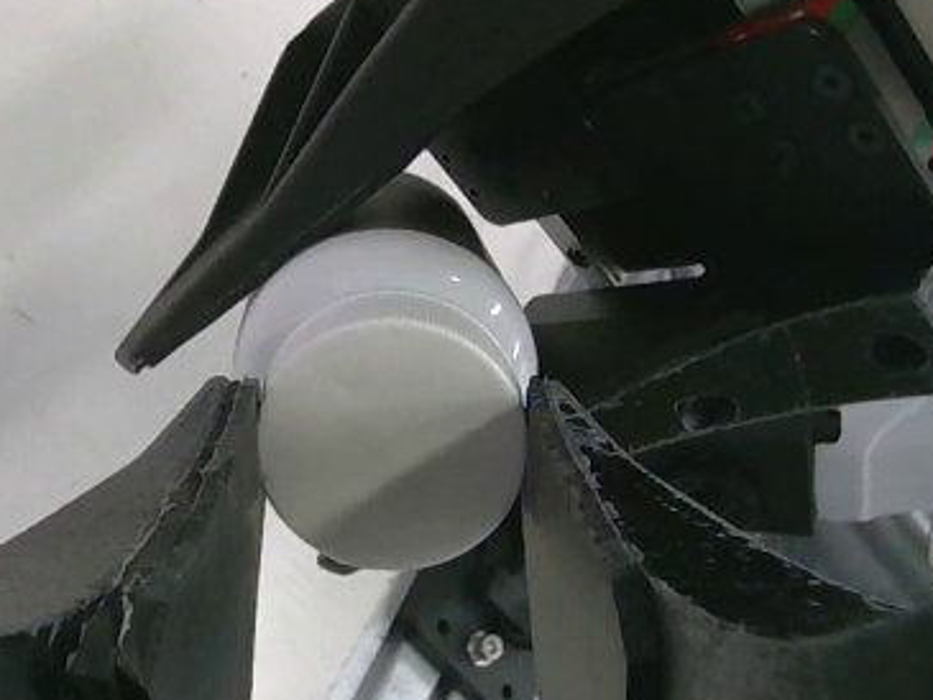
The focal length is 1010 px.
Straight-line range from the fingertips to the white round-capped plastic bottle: 1.6 centimetres.
